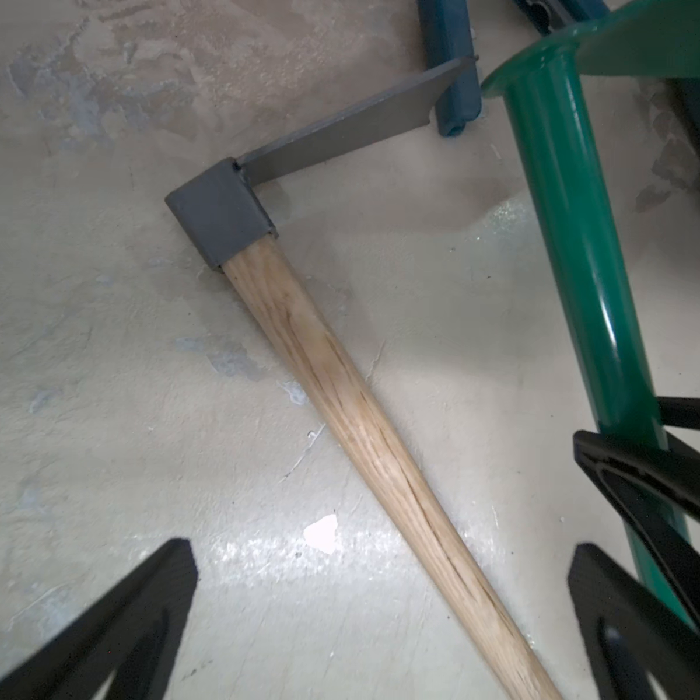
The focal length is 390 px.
what in-plane offset gets the end effector aligned with the grey blade at (391, 112) in the wrist cam view

0.1 centimetres right, 9.4 centimetres up

Along the viewing direction, how far away is the grey blade at (391, 112)?

16.7 centimetres

